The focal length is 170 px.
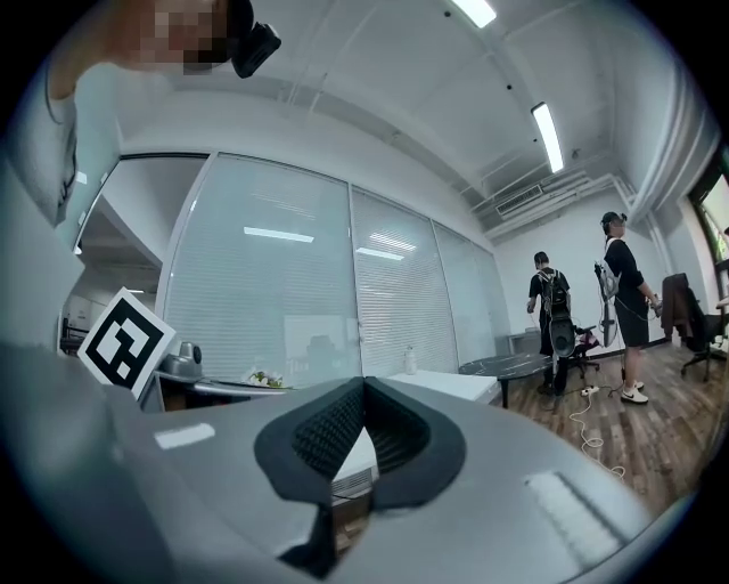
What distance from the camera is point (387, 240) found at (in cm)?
149.3

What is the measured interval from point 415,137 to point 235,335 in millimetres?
2912

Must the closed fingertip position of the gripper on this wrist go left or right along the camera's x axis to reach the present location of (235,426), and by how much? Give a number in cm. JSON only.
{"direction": "left", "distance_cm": 4.3}

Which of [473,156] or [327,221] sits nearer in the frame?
[327,221]

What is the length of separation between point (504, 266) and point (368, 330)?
3.606 meters

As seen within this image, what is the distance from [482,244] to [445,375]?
291.2 cm

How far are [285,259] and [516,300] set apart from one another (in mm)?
3991

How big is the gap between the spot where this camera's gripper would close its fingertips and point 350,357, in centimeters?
101.0

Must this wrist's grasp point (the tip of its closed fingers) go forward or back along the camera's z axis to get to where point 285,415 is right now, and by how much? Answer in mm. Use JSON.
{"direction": "back", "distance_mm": 49}

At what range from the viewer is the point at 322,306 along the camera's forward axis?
103.8cm

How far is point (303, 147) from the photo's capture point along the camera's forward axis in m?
1.276

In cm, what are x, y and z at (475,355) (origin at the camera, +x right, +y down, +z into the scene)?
(136.9, 78.0, 182.5)

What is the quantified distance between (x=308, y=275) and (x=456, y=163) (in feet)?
9.604

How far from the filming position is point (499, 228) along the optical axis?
111.24 inches

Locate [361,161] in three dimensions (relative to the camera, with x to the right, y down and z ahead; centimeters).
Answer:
(-2.5, -143.3, 162.8)

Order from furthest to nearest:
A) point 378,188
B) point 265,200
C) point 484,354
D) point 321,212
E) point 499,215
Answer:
point 499,215 > point 484,354 > point 378,188 > point 321,212 > point 265,200

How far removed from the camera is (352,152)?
1.600 meters

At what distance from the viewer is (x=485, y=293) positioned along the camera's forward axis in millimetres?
2390

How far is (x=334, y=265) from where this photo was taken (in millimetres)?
1151

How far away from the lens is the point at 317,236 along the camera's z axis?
1.137 metres

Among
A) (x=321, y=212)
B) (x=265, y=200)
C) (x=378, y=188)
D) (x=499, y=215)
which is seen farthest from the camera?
(x=499, y=215)

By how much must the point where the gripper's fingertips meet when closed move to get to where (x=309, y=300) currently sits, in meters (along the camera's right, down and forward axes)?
(-0.321, 0.000, 0.897)

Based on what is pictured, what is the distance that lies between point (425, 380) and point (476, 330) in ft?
4.838

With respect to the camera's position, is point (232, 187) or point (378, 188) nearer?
point (232, 187)

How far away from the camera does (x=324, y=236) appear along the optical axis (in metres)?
1.166

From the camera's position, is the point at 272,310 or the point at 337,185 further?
the point at 337,185

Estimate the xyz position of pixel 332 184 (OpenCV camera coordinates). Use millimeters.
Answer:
(-275, -927, 1331)
